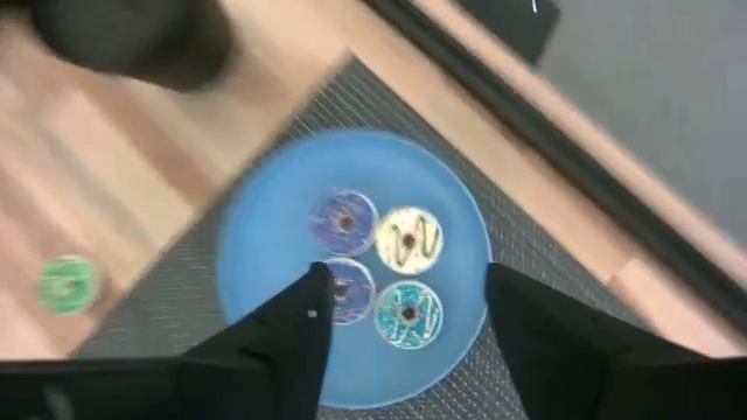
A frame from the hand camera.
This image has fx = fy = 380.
### how far is the tiny blue donut at pixel (409, 313) from the tiny beige donut at pixel (409, 233) in real life
about 0.06 meters

### Teleop here, how wide is the tiny blue donut at pixel (409, 313) so I can set the jaws?
about 0.05 meters

### How broad is the tiny beige donut at pixel (409, 233)?
about 0.05 meters

